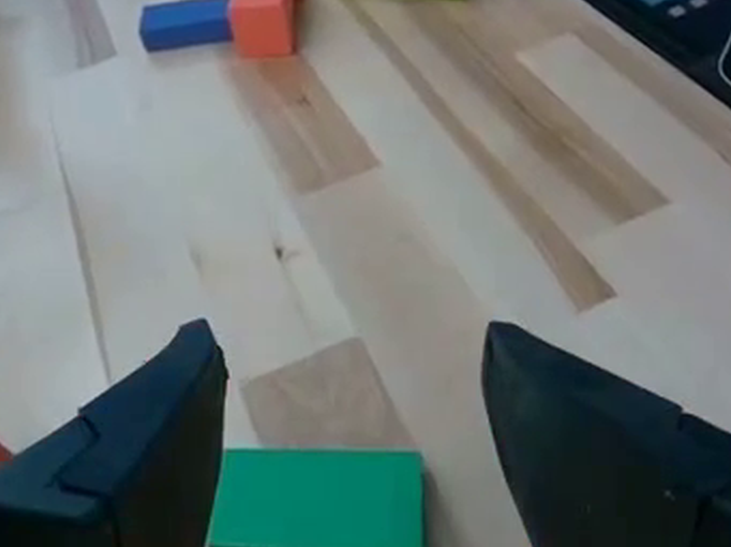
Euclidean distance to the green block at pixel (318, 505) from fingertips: 4.0 inches
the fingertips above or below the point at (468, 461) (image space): above
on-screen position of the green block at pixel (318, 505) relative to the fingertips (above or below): below
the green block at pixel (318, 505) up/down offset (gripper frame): down by 3.2 inches
